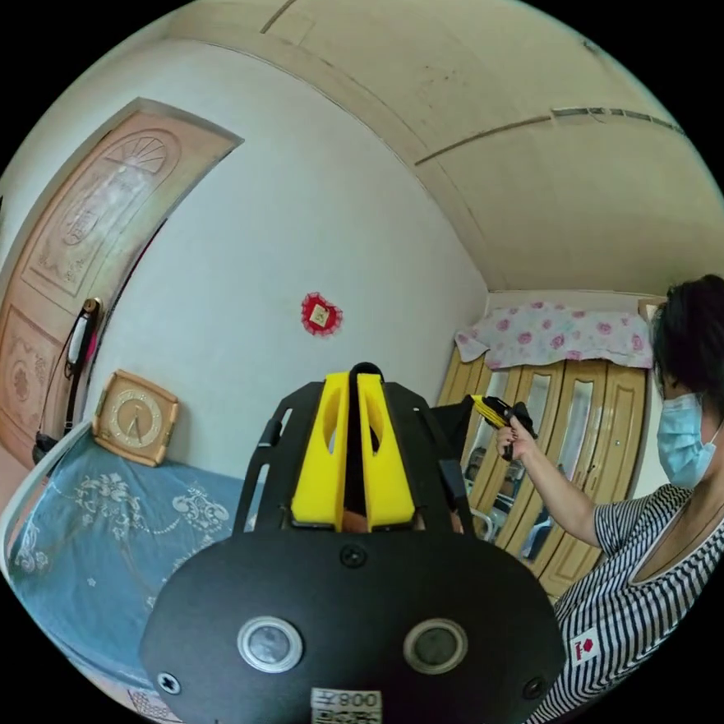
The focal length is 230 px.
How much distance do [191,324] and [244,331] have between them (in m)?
0.30

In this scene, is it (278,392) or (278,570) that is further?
(278,392)

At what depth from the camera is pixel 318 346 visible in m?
1.48

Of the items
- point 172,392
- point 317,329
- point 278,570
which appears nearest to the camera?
point 278,570

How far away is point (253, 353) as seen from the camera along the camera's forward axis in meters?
1.24

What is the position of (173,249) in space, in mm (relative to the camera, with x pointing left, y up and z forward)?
(988, 625, 904)

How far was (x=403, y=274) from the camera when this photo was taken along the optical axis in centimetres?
185.9

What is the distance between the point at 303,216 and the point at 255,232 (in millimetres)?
346

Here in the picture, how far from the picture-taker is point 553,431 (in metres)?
1.55

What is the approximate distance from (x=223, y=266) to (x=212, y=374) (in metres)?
0.60

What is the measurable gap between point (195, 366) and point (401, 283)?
1.61 metres

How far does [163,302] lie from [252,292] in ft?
1.65

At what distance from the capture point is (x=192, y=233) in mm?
950

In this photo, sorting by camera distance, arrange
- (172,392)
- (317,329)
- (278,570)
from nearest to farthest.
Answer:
(278,570)
(172,392)
(317,329)

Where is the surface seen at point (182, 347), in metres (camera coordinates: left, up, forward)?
(0.951, 0.098, 1.005)

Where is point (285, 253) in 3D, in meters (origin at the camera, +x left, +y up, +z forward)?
(0.459, 0.667, 1.288)

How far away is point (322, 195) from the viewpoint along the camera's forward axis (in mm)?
1371

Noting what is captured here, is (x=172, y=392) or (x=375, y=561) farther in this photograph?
(x=172, y=392)

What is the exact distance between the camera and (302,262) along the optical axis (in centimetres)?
135.8

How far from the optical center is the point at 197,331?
104.9 cm

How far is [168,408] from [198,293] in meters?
0.63

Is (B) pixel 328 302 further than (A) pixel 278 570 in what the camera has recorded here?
Yes

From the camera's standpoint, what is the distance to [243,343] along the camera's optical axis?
3.955ft
